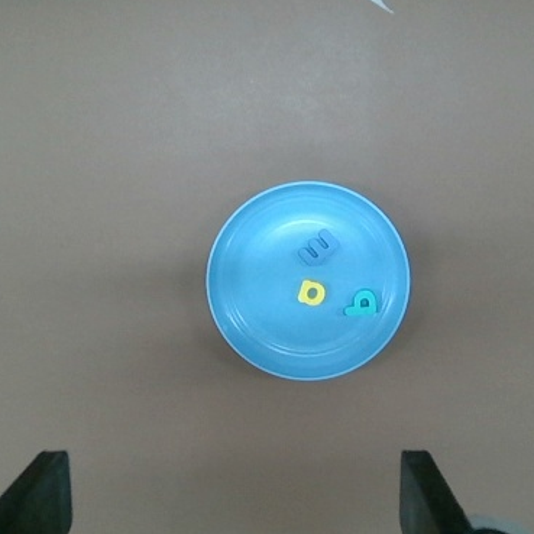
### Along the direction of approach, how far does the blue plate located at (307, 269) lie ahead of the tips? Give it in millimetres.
400 millimetres

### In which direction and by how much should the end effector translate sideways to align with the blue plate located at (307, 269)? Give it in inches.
Right by 1.8 inches

